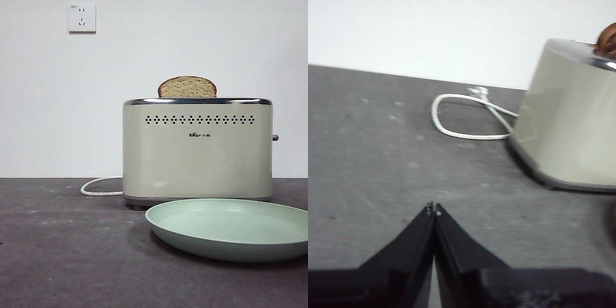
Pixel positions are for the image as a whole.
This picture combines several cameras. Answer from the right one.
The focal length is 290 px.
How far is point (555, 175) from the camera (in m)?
0.397
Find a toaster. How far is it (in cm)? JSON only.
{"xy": [577, 125], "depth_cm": 36.0}
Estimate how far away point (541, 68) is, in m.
0.414
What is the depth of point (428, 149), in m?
0.449
